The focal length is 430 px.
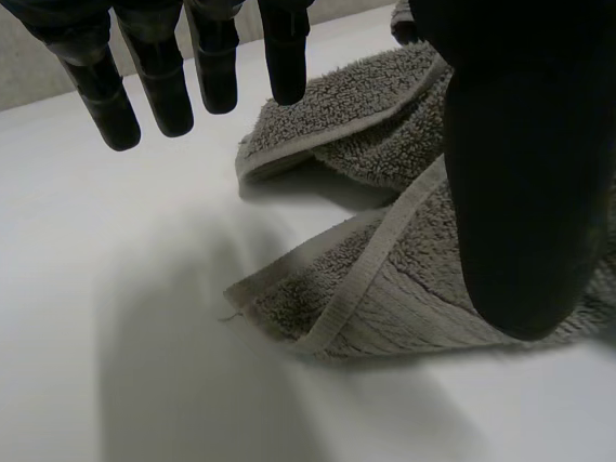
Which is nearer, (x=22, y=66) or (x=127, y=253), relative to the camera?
(x=127, y=253)

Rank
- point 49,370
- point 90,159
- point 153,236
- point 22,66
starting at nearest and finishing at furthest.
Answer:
1. point 49,370
2. point 153,236
3. point 90,159
4. point 22,66

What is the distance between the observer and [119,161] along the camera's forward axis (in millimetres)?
399

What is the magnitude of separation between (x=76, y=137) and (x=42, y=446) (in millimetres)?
369

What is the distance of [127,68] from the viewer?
0.676 m

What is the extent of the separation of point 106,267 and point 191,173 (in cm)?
12.0

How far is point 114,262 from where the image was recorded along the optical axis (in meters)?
0.277

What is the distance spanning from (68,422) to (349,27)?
0.712 m

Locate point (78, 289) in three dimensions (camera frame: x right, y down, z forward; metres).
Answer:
(-0.144, 0.037, 0.260)

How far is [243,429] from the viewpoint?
0.611 feet

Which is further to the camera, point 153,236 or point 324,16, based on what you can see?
point 324,16

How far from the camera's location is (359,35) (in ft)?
2.237

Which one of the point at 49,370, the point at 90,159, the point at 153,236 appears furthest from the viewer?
the point at 90,159

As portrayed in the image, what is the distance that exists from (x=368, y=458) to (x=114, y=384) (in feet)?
0.418

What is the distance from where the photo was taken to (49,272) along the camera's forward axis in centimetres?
27.4

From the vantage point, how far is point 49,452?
0.182 meters

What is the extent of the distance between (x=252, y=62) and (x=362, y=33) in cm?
19.0

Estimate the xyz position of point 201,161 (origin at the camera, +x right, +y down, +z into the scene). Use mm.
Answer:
(-95, -62, 378)

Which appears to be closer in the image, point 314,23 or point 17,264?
point 17,264

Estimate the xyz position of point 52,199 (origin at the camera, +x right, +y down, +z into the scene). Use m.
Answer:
(-0.212, -0.026, 0.345)

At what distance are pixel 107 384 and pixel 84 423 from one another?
2.0cm

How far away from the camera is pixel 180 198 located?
0.332 m

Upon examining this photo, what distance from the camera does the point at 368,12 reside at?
790mm
